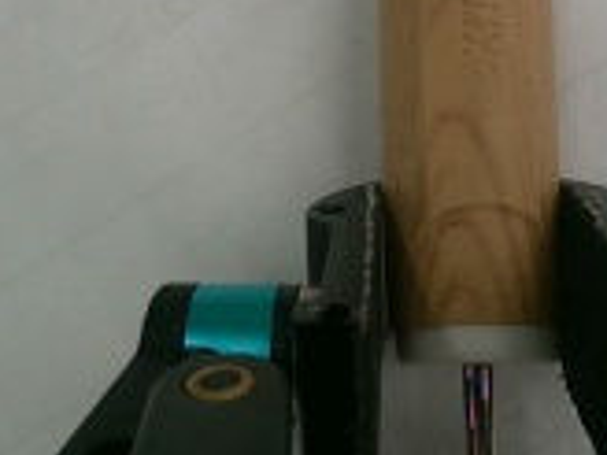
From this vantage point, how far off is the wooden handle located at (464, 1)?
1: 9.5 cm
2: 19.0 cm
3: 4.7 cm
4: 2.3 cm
1
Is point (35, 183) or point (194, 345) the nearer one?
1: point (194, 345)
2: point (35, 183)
1
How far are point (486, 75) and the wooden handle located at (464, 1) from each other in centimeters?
1.0 cm
